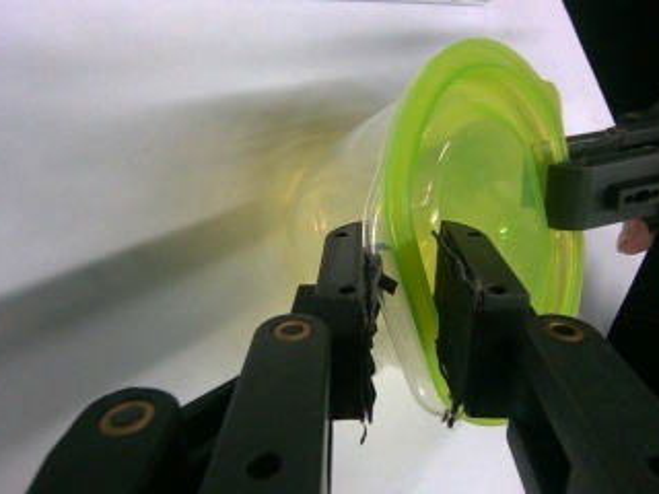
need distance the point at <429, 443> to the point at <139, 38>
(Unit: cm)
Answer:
Roughly 17.4 cm
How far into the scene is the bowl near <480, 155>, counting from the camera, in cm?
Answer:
Roughly 13.9 cm
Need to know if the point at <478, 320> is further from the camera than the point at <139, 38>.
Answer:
No
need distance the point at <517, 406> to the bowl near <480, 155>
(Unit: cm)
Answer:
Roughly 8.9 cm
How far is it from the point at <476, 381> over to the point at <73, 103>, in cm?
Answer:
Roughly 12.2 cm
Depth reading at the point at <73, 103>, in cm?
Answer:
Roughly 12.4 cm
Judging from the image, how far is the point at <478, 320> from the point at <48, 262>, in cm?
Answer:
Roughly 10.0 cm
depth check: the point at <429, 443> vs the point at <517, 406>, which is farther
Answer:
The point at <429, 443>
